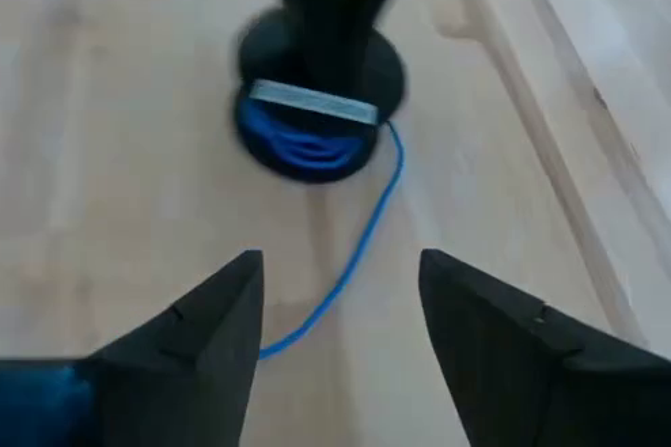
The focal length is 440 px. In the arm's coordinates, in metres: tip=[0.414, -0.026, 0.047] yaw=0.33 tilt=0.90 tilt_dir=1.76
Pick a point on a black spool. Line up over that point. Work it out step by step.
Black spool: at (313, 46)
Where the gripper would land: (305, 328)
Offset right in the image: about -0.006 m
Offset up in the image: about 0.084 m
Image right, in the arm's axes = (cos(yaw), sin(yaw)) = (cos(0.33), sin(0.33)) = (0.946, 0.324)
Image up, in the arm's axes = (-sin(yaw), cos(yaw)) = (-0.324, 0.946)
Move = offset right * image right + offset up * image up = -0.006 * (0.946, 0.324) + 0.084 * (-0.324, 0.946) = (-0.033, 0.078) m
Goal = tip + move = (0.414, -0.026) + (-0.033, 0.078) = (0.381, 0.052) m
Length of the move = sqrt((-0.033)^2 + 0.078^2) = 0.085 m
Lined up already (within 0.02 m)? 0.085 >= 0.02, so no
